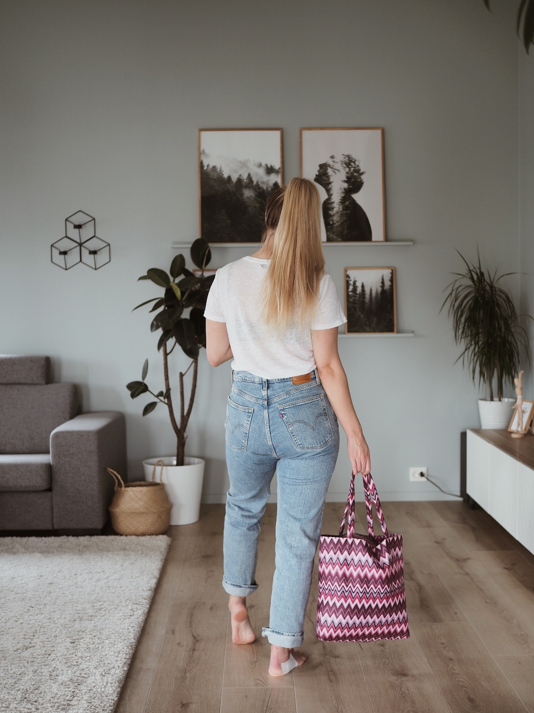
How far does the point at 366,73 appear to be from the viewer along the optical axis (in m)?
3.66

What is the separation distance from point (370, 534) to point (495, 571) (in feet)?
3.99

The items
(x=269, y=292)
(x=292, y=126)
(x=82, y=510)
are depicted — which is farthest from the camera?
(x=292, y=126)

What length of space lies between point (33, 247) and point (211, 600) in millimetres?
2390

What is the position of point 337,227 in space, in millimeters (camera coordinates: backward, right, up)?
(-3684, 419, 771)

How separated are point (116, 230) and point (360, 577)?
269 centimetres

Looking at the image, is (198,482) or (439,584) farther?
(198,482)

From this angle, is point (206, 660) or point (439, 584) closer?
point (206, 660)

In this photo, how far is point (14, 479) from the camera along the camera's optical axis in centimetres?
305

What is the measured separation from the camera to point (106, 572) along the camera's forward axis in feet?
8.75

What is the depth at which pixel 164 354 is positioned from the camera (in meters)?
3.43

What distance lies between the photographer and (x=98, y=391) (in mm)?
3766

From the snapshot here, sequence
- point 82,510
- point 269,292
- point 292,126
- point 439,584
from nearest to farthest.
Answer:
point 269,292 → point 439,584 → point 82,510 → point 292,126

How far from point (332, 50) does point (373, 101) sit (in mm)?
385

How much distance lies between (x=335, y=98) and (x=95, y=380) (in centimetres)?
223

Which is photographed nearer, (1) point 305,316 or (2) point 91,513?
(1) point 305,316

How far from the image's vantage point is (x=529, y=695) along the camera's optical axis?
174 cm

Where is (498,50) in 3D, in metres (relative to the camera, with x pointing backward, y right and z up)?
(-3.65, 1.38, 1.82)

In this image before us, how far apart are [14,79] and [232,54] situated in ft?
4.26

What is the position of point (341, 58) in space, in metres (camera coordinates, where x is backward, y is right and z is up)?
(-3.65, 0.44, 1.77)

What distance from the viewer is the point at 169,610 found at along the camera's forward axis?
7.70 ft

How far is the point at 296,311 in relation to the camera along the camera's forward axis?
170cm

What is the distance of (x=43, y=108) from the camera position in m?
3.66
